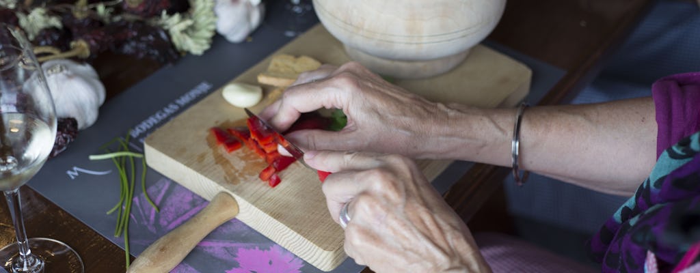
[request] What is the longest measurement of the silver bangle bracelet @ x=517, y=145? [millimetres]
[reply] 65
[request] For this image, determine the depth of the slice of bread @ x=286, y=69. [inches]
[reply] 37.1
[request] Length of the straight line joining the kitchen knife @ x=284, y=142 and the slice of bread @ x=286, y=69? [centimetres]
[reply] 11.5
